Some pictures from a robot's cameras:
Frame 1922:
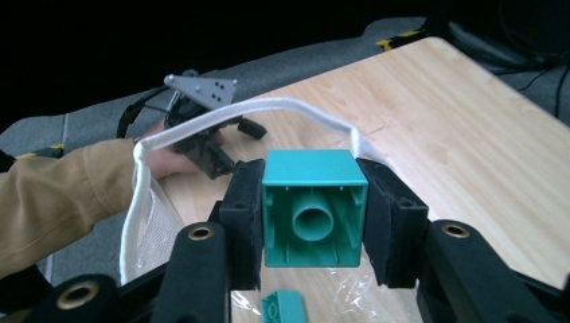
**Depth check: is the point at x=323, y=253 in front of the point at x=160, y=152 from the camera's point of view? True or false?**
True.

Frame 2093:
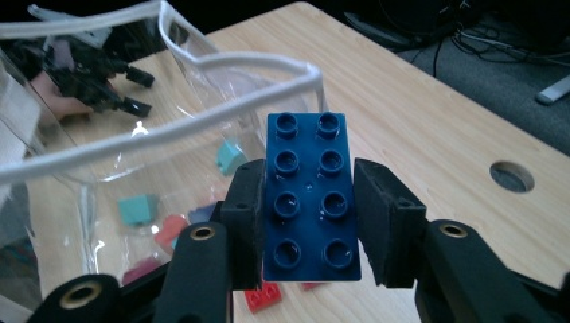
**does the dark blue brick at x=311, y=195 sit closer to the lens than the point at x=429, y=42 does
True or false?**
True.

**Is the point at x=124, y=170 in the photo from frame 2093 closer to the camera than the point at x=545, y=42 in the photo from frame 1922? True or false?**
True.

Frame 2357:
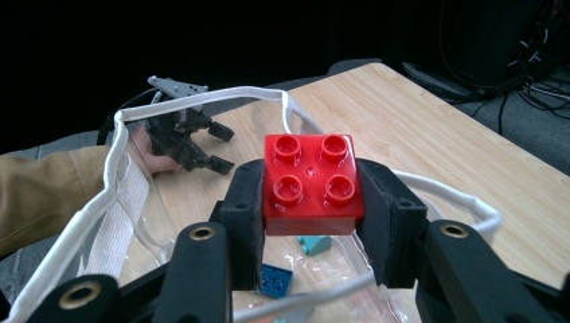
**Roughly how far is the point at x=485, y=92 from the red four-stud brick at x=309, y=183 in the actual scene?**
179.8cm.

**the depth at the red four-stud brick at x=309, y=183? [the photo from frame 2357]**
9.8cm.

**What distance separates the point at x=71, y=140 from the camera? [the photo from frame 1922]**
136.1cm.

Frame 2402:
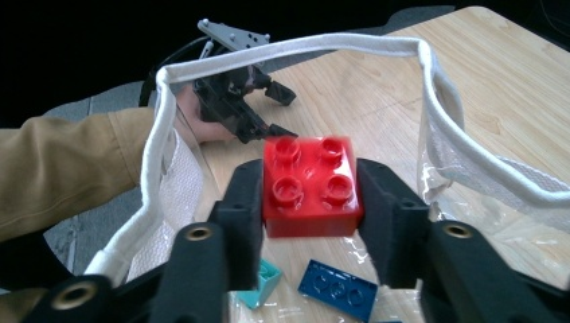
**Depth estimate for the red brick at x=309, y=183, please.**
9.7cm.

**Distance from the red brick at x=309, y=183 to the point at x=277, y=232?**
1.9cm.

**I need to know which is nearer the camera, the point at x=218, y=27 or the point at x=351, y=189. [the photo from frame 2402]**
The point at x=351, y=189.

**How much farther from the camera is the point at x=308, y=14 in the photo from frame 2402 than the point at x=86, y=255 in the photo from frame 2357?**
107.9cm.

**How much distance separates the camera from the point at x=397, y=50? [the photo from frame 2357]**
154.7cm.

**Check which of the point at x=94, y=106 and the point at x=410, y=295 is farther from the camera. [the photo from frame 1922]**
The point at x=94, y=106.

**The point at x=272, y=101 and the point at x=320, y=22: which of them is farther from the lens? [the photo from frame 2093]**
The point at x=320, y=22.

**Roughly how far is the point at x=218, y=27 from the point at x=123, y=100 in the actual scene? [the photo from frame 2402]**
144.4cm.

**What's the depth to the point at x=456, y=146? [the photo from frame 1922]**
40.4cm.

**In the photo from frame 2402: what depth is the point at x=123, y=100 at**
148.6cm.

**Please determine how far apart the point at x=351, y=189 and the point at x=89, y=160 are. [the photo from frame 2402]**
33.7cm.

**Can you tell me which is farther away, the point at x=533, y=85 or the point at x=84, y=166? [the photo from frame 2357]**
The point at x=533, y=85.

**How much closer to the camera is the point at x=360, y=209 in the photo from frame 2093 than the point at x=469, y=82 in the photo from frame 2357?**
142.8cm.

